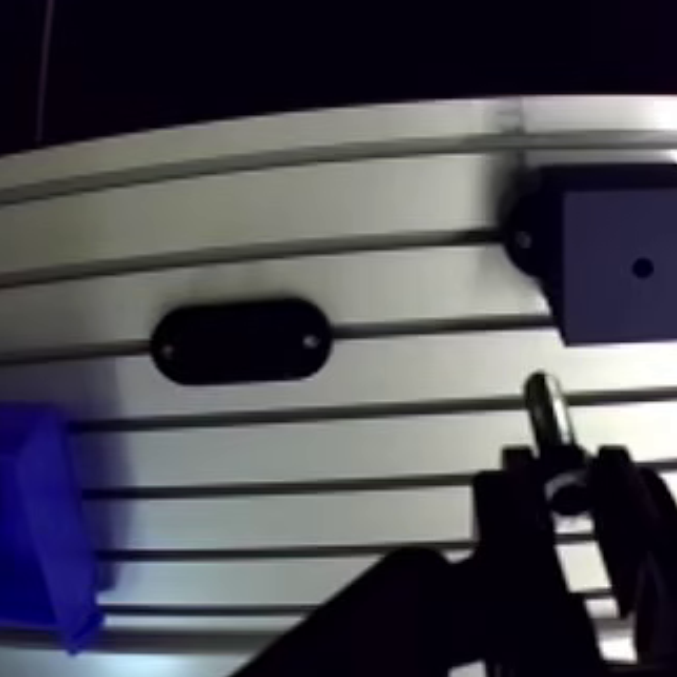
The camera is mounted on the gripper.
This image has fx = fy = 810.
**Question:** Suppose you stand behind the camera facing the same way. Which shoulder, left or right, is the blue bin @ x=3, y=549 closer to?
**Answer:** left

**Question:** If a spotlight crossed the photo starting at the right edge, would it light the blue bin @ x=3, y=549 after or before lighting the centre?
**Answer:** after

